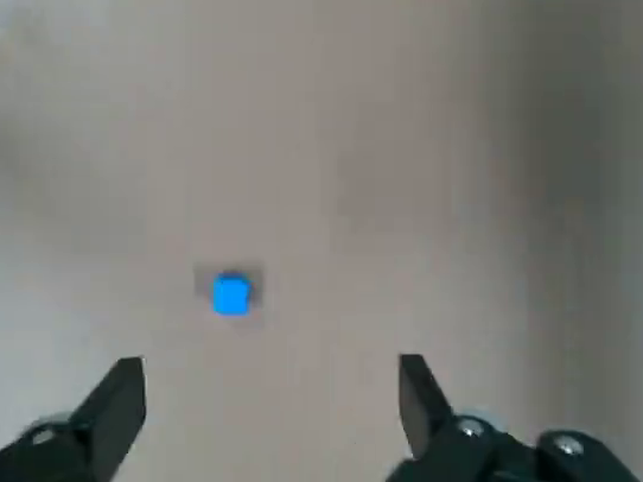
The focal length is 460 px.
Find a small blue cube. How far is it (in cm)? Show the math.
Location: (231, 291)
Opposite edges: (231, 272), (231, 315)
Apparent span = 315 − 272 = 43 px
Physical span ≈ 2.9 cm
Depth = focal length × physical span ÷ apparent span = 460 × 2.9 ÷ 43 = 31.0 cm
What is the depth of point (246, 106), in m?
0.319
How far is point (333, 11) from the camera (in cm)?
32.6
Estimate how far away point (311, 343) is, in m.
0.317
